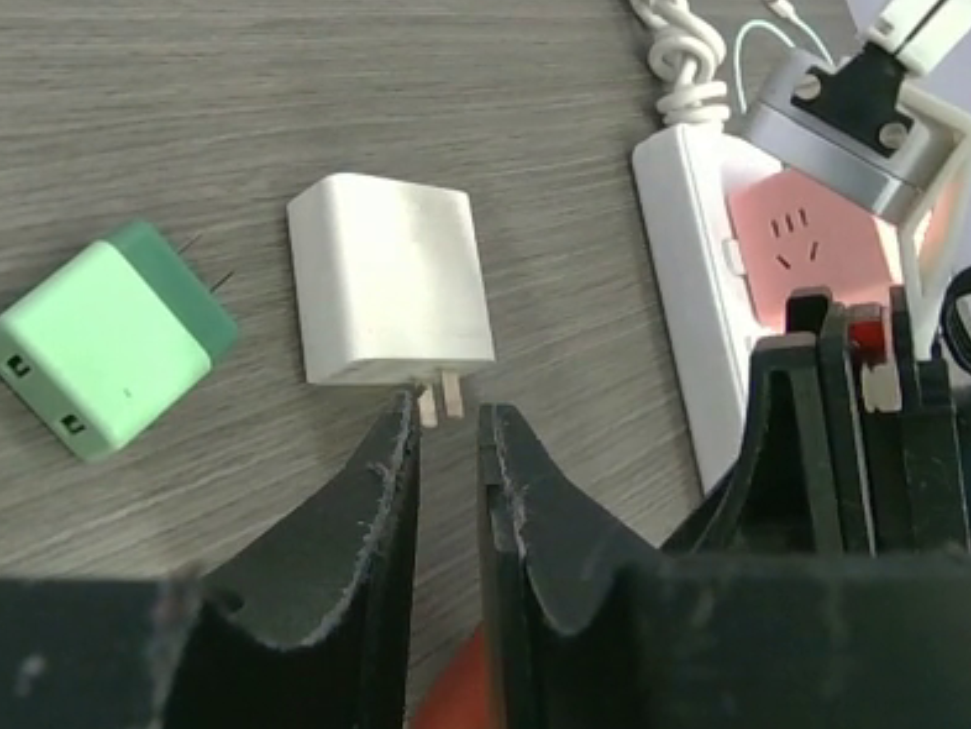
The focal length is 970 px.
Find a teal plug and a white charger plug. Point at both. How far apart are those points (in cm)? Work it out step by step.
Teal plug: at (119, 332), depth ≈ 22.6 cm
White charger plug: at (389, 282), depth ≈ 27.9 cm
Offset across the image ≈ 6.0 cm
Depth offset = 27.9 - 22.6 = 5.3 cm
Straight-line distance = sqrt(offset across the image^2 + depth offset^2) = sqrt(6.0^2 + 5.3^2) = 8.0 cm
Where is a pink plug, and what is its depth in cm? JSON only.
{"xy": [806, 238], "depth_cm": 38.4}
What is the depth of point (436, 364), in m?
0.289
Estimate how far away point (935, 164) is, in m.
0.201
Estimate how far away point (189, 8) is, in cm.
29.7
